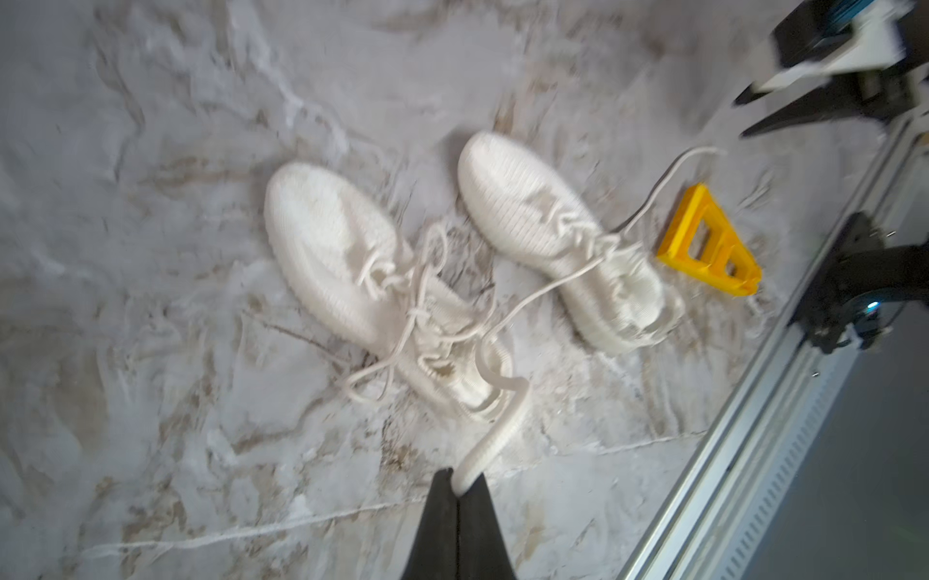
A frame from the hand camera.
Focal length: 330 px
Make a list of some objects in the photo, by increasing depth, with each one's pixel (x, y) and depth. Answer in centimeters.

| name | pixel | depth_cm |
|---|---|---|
| white shoe | [347, 262] | 24.7 |
| white shoe | [610, 289] | 26.5 |
| yellow plastic triangle | [725, 263] | 37.4 |

